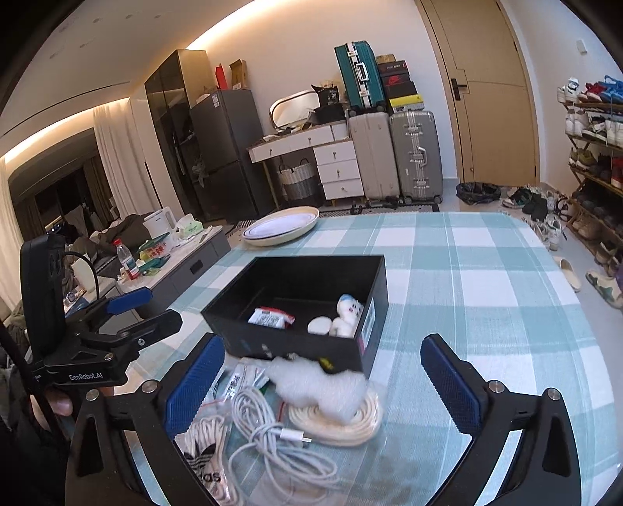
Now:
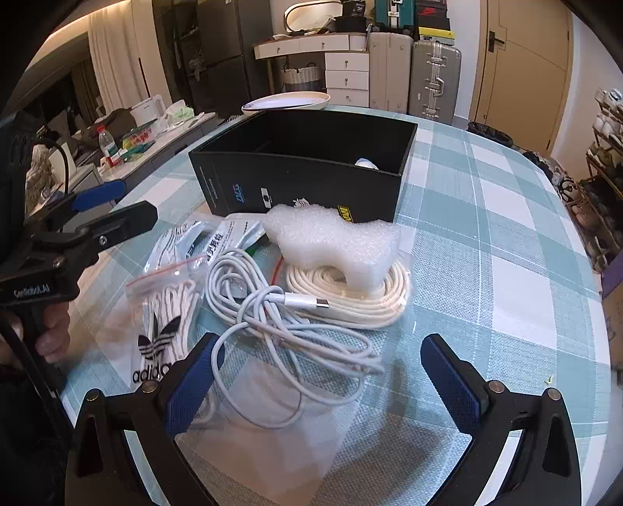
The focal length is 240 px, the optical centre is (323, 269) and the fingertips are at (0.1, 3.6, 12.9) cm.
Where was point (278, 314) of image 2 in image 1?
[274, 442]
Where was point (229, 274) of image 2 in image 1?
[248, 404]
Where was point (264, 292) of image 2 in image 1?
[268, 427]
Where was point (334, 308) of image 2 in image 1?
[322, 434]
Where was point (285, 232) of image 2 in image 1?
[281, 384]
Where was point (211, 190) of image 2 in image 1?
[224, 339]
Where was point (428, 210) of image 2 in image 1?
[407, 328]
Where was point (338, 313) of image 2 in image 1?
[326, 437]
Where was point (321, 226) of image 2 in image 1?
[305, 379]
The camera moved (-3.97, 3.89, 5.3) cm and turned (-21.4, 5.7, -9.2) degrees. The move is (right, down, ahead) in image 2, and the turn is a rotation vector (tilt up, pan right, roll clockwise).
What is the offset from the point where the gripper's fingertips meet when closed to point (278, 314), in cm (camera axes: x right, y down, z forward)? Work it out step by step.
In image 1: (274, 442)
Lens distortion: too large to triangulate
Depth by eye ≈ 11.6 cm
Right of the camera = (x − centre x) × depth ÷ focal length = (278 − 323) × 11.6 ÷ 240 = -2.2 cm
Down from the camera = (y − centre y) × depth ÷ focal length = (314 − 269) × 11.6 ÷ 240 = 2.2 cm
Offset = (right, down, depth) − fingertips = (-2.2, 2.2, 11.6) − (0.1, 3.6, 12.9) = (-2.3, -1.4, -1.3) cm
Is that point where the fingertips would close? maybe
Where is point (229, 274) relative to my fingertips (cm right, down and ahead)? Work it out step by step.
In image 1: (248, 404)
Lens distortion: too large to triangulate
Depth by eye ≈ 15.0 cm
Right of the camera ≈ -6.2 cm
Down from the camera ≈ 0.3 cm
Offset = (right, down, depth) − fingertips = (-6.2, 0.3, 15.0) − (0.1, 3.6, 12.9) = (-6.3, -3.3, 2.1) cm
Is that point where the fingertips would close? no
